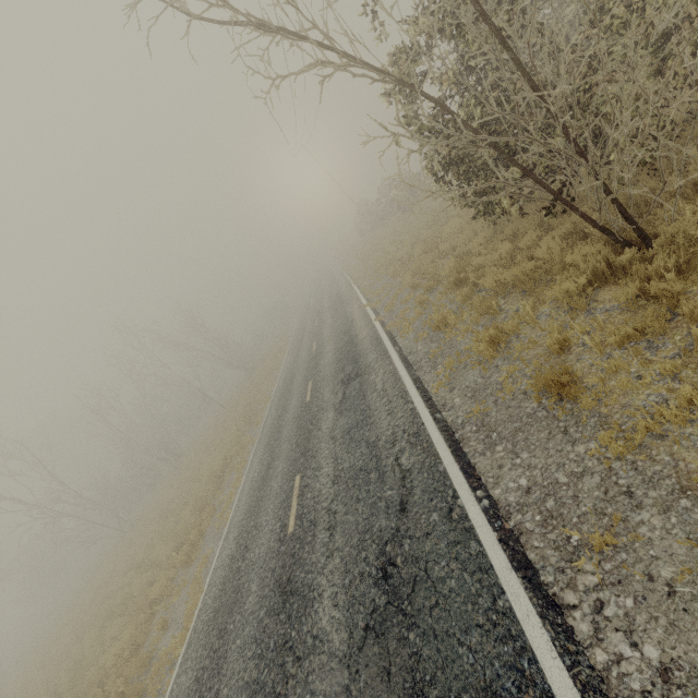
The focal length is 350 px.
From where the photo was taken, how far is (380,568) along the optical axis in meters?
4.64

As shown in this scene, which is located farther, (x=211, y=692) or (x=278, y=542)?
(x=278, y=542)

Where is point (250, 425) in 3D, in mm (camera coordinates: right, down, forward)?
(-5449, 4244, 19266)

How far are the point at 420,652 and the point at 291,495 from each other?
515 cm

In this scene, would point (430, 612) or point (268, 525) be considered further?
point (268, 525)

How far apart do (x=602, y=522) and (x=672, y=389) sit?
157 cm

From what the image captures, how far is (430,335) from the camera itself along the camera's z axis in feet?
29.7

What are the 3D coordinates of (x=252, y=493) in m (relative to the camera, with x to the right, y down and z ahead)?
(-2.94, 4.40, 10.63)

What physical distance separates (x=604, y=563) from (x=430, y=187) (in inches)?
984

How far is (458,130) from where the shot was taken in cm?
742

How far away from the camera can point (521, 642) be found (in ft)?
9.72

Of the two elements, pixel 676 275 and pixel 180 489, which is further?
pixel 180 489

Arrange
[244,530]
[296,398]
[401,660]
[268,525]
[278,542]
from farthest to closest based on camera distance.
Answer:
[296,398], [244,530], [268,525], [278,542], [401,660]

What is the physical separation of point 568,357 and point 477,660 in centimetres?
379

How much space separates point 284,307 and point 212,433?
108ft

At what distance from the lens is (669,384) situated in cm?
364

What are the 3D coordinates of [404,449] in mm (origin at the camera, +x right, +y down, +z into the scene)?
(968, 1773, 6133)

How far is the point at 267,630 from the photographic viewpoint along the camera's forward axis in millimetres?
5488

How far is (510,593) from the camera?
130 inches

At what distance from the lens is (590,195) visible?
23.3ft

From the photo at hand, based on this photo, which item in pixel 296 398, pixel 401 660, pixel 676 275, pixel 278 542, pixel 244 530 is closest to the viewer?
pixel 401 660

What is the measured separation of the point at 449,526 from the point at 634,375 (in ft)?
9.13

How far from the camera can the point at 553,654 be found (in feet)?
9.06
